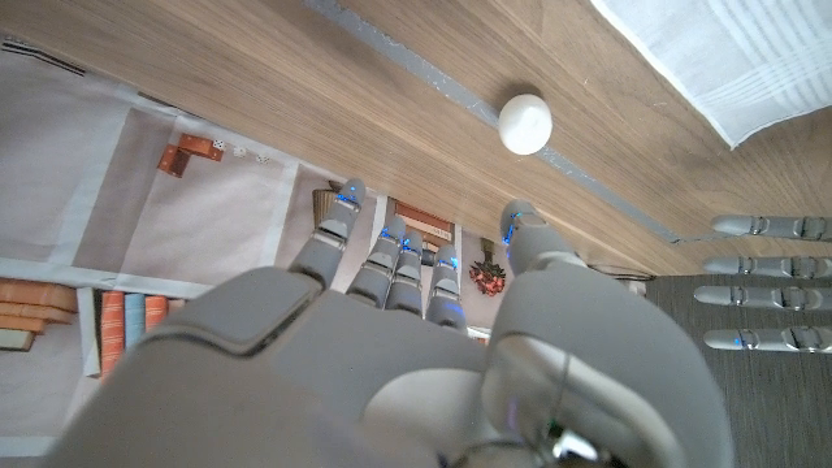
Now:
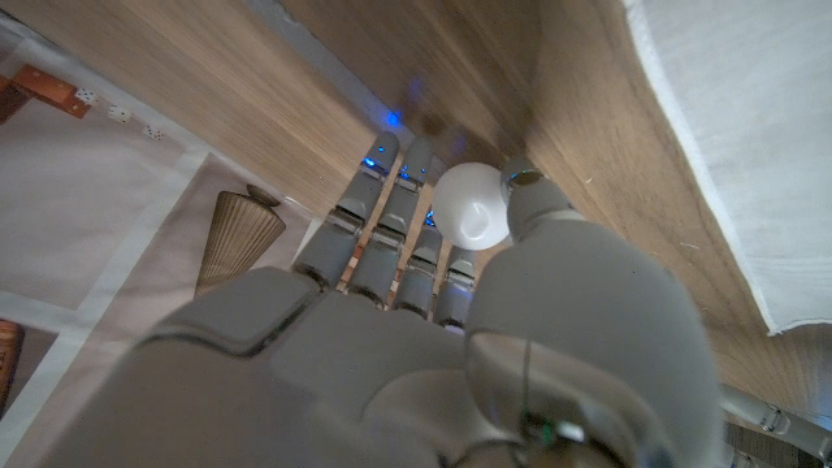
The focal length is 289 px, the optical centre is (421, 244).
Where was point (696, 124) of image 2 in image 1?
[633, 27]
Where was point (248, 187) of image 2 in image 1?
[330, 183]
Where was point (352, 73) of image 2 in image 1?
[429, 63]
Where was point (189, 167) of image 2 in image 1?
[289, 177]
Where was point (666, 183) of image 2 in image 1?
[631, 67]
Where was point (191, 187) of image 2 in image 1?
[295, 191]
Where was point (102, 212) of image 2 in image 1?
[248, 221]
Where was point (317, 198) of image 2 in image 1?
[384, 173]
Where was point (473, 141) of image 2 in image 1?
[508, 81]
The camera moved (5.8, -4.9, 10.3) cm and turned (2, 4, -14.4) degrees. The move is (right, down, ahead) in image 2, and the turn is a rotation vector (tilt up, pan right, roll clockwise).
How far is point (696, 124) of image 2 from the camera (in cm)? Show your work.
Same point in image 1: (633, 27)
Lens distortion: small, but non-square pixels can throw off triangulation
Depth ≈ 9.8 cm
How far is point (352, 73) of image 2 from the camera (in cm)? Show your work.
Same point in image 1: (429, 63)
Lens distortion: small, but non-square pixels can throw off triangulation
Depth ≈ 14.5 cm
